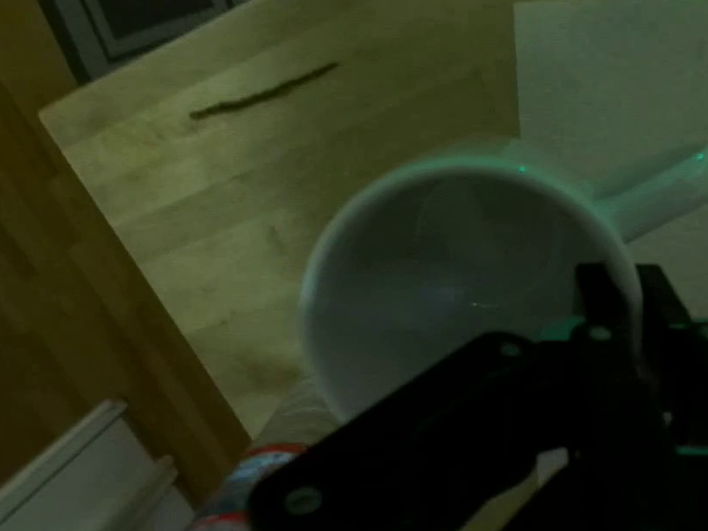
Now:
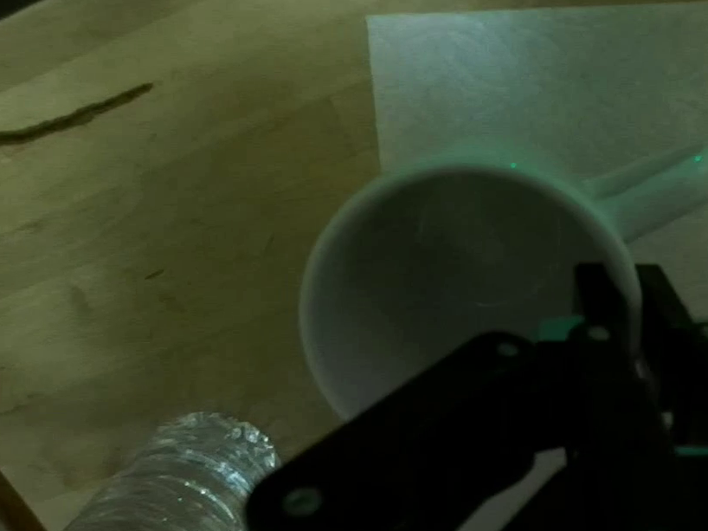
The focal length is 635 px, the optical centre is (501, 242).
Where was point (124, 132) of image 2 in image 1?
[314, 102]
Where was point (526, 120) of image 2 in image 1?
[646, 88]
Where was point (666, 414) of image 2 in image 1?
on the gripper
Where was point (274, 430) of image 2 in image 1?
hidden
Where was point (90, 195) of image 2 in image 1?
[286, 152]
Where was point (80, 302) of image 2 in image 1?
[274, 239]
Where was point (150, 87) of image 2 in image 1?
[336, 64]
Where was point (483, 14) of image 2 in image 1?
out of view
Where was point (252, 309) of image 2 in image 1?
hidden
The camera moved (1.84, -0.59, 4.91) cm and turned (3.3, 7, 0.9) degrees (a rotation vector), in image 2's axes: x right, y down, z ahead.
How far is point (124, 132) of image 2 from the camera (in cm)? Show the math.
Same point in image 1: (314, 102)
Lens distortion: small
With the camera's turn undone = (314, 102) rotated by (-3.3, -7, -0.9) degrees = (227, 138)
Shift in x = 227 − 124 = 103 px
Pixels from centre = 227 − 501 = -274 px
Depth = (focal length × move right − pixels from centre × move ahead) ÷ shift = (635 × 1.84 − (-274) × 4.91) ÷ 103 = (1168.4 − (-1345.34)) ÷ 103 = 2513.74 ÷ 103 = 24.4 cm
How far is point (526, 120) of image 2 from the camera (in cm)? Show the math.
Same point in image 1: (646, 88)
Lens distortion: small
With the camera's turn undone = (646, 88) rotated by (-3.3, -7, -0.9) degrees = (563, 127)
Shift in x = 563 − 526 = 37 px
Pixels from centre = 563 − 501 = 62 px
Depth = (focal length × move right − pixels from centre × move ahead) ÷ shift = (635 × 1.84 − 62 × 4.91) ÷ 37 = (1168.4 − 304.42) ÷ 37 = 863.98 ÷ 37 = 23.4 cm
